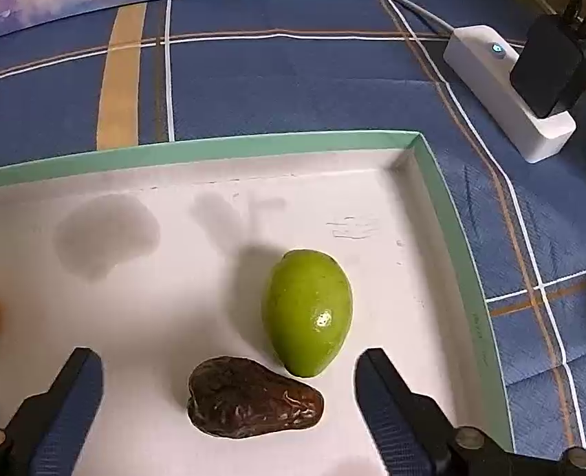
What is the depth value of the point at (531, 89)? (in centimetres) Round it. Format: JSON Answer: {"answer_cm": 24}
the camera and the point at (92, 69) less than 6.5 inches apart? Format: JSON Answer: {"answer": false}
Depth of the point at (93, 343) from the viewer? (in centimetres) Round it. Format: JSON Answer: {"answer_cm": 18}
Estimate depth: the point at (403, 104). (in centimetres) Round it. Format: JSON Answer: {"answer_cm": 27}
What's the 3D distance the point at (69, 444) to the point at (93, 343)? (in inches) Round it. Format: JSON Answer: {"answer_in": 5}
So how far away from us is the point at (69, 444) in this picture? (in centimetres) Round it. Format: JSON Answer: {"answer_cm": 7}
